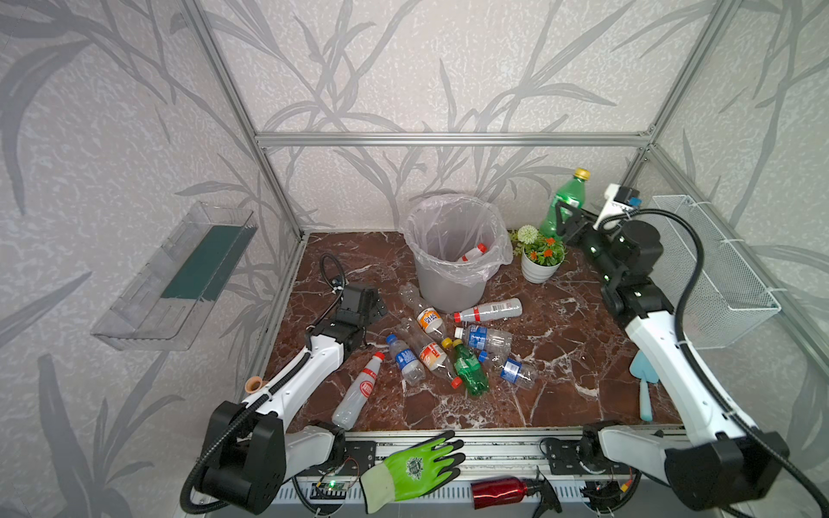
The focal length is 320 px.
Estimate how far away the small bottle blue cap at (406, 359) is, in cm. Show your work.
Endpoints: (392, 333), (420, 385)
True span ≈ 16.8 cm
Span in pixels = sqrt((420 - 392)^2 + (385 - 333)^2) = 59 px
Depth = focal length * true span / span in pixels = 320 * 16.8 / 59 = 91.1 cm
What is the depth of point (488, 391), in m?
0.850
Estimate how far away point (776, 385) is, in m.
0.636
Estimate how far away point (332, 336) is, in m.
0.593
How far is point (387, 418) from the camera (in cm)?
81.0
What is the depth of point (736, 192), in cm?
72.3
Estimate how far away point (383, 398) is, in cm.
84.3
